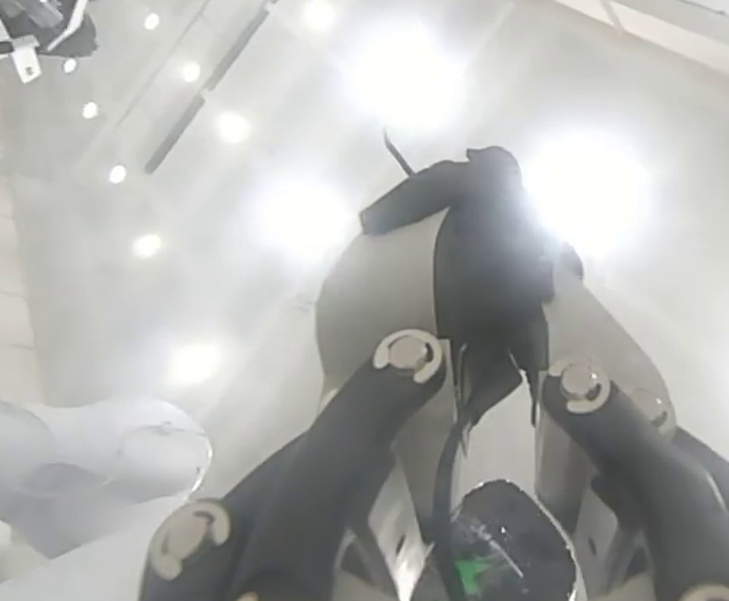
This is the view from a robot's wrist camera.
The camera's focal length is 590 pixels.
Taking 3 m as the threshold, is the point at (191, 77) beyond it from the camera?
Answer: Yes.
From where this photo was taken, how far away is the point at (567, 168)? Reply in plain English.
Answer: Estimated at 4.40 m.
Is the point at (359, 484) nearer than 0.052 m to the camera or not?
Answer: No.
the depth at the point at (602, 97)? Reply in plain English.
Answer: It's about 4.19 m away.
